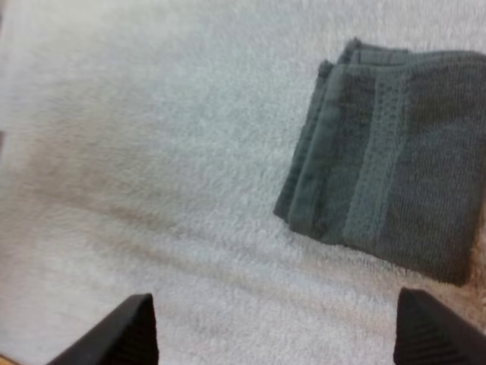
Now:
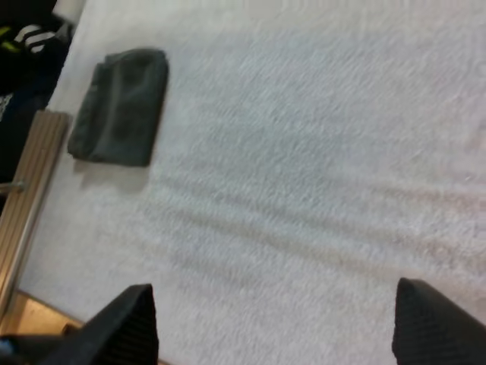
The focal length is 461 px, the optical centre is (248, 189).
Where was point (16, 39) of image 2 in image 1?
out of view
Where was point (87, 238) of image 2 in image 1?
[31, 276]
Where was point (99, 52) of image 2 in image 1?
[27, 55]
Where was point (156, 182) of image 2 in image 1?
[105, 212]
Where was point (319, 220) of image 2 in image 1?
[295, 260]
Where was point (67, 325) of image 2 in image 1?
out of view
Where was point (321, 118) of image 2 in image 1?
[291, 141]
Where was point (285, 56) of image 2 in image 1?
[245, 66]
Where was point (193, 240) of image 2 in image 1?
[153, 281]
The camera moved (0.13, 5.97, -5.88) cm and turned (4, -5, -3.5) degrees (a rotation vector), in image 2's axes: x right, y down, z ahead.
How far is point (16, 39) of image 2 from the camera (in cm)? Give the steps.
Same point in image 1: out of view, so can't triangulate
Estimated depth ≈ 154.4 cm
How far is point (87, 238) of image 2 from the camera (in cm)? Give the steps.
Same point in image 1: (31, 276)
Lens distortion: small
Without the rotation = (31, 276) rotated by (-4, 5, 3.5) degrees = (70, 294)
Parallax in y = 294 − 238 = 56 px
Pixels from centre = 294 − 189 = 105 px
Depth = (focal length × move down − pixels from centre × move ahead) ÷ parallax = (461 × 5.97 − 105 × (-5.88)) ÷ 56 = (2752.17 − (-617.4)) ÷ 56 = 3369.57 ÷ 56 = 60.2 cm
